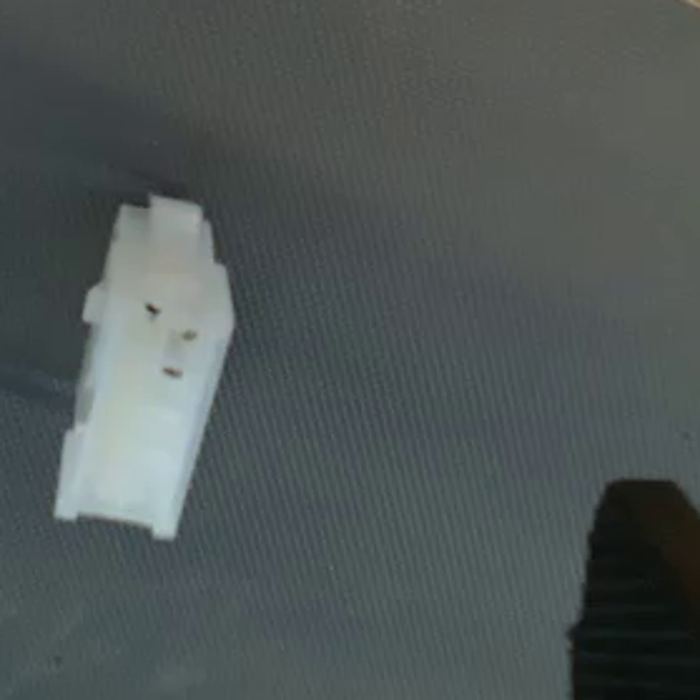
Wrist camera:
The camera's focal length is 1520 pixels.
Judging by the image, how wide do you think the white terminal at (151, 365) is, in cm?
~1.3 cm
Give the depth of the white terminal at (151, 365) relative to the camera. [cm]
~14.0 cm
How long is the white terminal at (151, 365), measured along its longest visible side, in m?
~0.032 m
